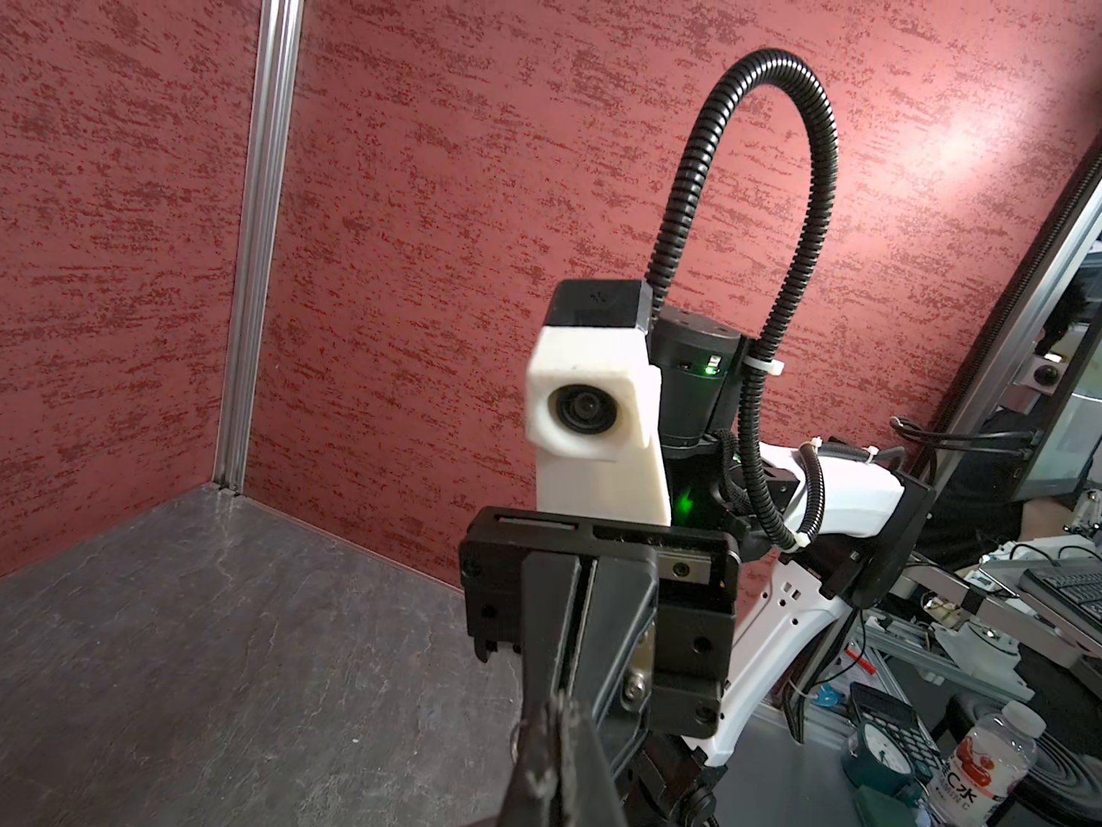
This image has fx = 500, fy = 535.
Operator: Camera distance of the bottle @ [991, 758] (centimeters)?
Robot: 65.8 cm
